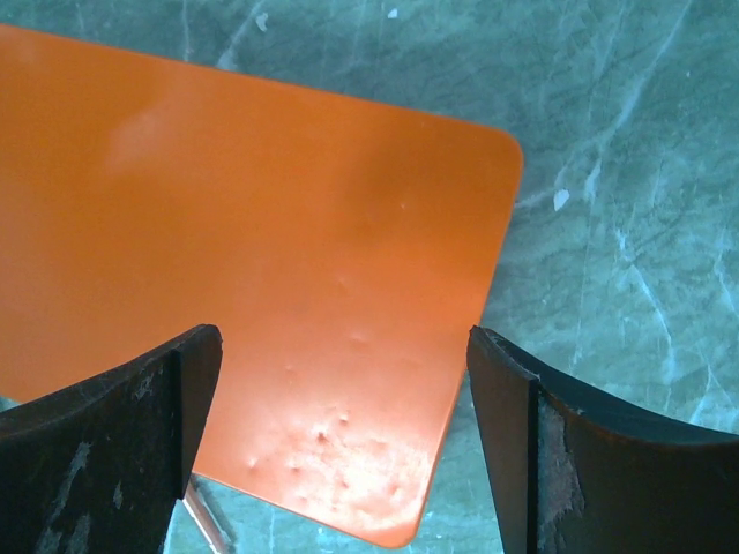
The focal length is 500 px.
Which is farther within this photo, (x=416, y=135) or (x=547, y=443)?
(x=416, y=135)

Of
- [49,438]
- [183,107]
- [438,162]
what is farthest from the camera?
[183,107]

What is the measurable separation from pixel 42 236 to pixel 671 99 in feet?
1.079

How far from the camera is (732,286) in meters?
0.251

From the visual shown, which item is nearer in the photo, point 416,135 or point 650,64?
point 416,135

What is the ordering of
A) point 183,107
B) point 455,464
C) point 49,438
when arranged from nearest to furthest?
point 49,438 → point 183,107 → point 455,464

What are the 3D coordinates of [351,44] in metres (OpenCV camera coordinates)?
(-0.010, -0.129, 0.277)

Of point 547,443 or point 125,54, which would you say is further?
point 125,54

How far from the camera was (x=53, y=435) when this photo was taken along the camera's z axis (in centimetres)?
7.0

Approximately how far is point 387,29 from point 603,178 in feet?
0.458

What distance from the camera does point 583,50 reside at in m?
0.251

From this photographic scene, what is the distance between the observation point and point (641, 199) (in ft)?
0.836

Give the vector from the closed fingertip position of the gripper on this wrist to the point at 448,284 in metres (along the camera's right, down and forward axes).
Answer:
(0.042, -0.015, 0.067)

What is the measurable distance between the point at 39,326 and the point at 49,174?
82 mm

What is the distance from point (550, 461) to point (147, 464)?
7.7 centimetres

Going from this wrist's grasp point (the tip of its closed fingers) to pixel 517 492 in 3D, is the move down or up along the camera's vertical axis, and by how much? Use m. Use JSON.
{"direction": "down", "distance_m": 0.026}

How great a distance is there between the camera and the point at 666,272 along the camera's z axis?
0.257 m

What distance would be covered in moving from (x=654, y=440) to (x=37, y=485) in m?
0.081

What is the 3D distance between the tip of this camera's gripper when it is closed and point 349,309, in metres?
0.079

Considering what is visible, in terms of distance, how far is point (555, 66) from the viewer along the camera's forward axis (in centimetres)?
25.5

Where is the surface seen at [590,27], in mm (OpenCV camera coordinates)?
(110, -125, 249)

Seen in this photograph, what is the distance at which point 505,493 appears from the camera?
0.367 feet

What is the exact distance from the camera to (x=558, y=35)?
0.253 metres

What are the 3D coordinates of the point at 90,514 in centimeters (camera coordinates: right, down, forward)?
(-4.5, 3.8, 7.9)

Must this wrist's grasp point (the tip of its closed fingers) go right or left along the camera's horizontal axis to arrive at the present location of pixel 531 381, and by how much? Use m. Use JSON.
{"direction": "right", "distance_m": 0.039}

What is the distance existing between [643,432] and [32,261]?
11.61 inches

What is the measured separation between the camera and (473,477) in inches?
11.64
